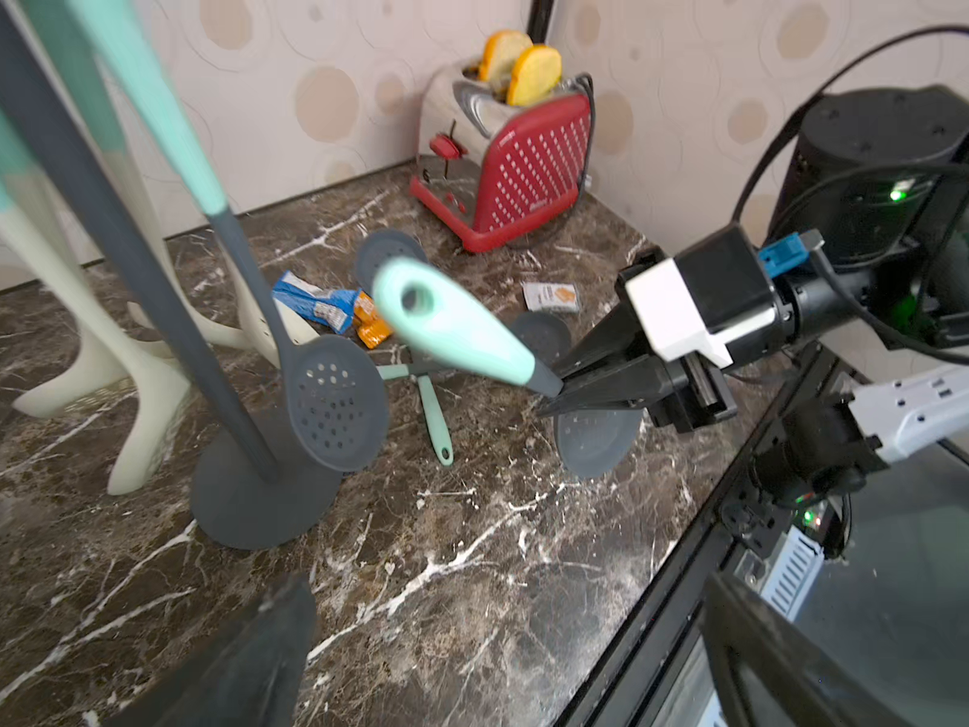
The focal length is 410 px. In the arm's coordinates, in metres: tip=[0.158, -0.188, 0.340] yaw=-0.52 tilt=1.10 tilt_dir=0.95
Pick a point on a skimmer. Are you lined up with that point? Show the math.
Skimmer: pixel (456, 333)
Spot straight below the gripper: (432, 650)
Offset right in the picture ~ -0.017 m (measured parallel to the ground, though from here the point appears right of the landing spot)
Offset up in the picture ~ 0.063 m
Picture right, in the arm's axes = (cos(yaw), sin(yaw)) = (cos(-0.52), sin(-0.52)) = (0.868, -0.497)
Picture up, in the arm's axes = (-sin(yaw), cos(yaw)) = (0.497, 0.868)
Move = offset right * picture right + offset up * picture up = -0.017 * (0.868, -0.497) + 0.063 * (0.497, 0.868) = (0.017, 0.063) m
Goal = tip + move = (0.158, -0.188) + (0.017, 0.063) = (0.175, -0.125) m
Distance to move = sqrt(0.017**2 + 0.063**2) = 0.065 m
Lined up (within 0.02 m)? 0.065 >= 0.02, so no
